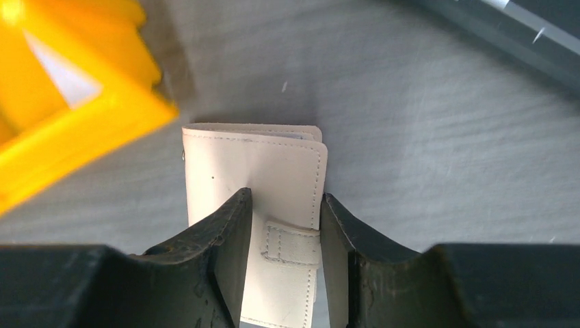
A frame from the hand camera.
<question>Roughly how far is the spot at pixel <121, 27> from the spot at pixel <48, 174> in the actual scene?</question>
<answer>My estimate is 8.1 cm.</answer>
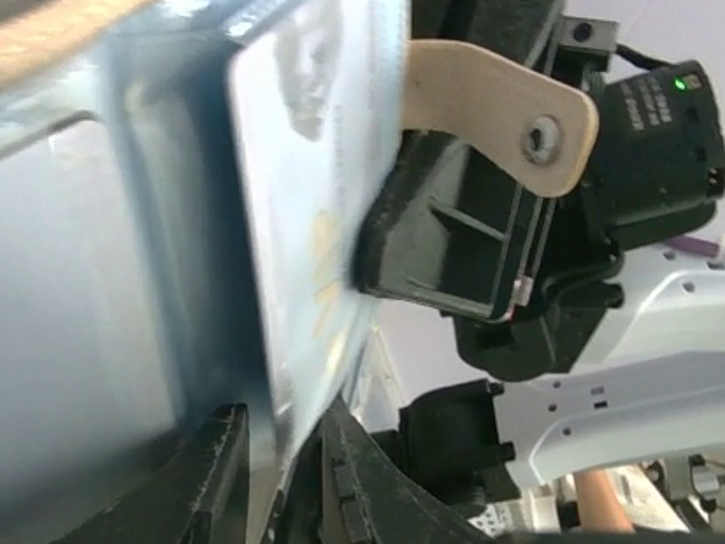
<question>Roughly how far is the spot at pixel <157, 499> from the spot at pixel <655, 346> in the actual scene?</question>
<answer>My estimate is 34.3 cm.</answer>
